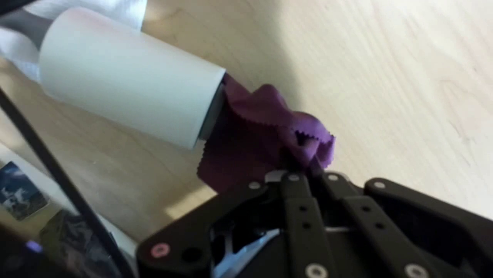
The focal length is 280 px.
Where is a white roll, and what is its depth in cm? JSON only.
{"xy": [131, 77], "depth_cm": 17.3}
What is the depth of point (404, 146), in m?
0.252
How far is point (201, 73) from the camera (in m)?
0.179
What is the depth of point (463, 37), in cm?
21.3
